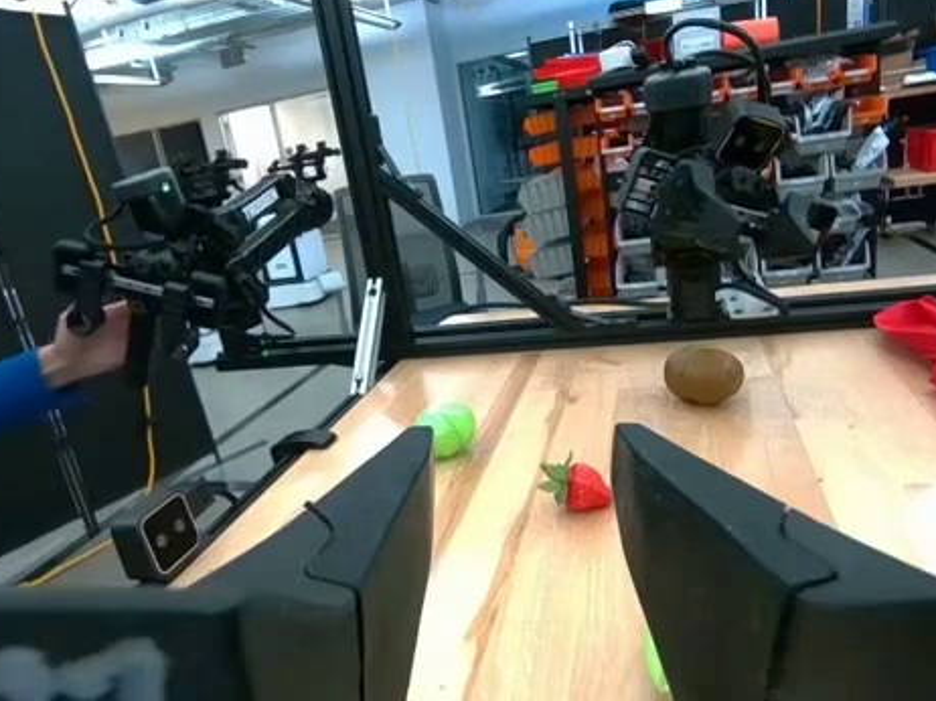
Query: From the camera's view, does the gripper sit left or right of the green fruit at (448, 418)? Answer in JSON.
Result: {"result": "right"}
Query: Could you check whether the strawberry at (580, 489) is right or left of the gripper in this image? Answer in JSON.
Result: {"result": "right"}
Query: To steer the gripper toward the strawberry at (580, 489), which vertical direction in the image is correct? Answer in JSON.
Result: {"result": "down"}
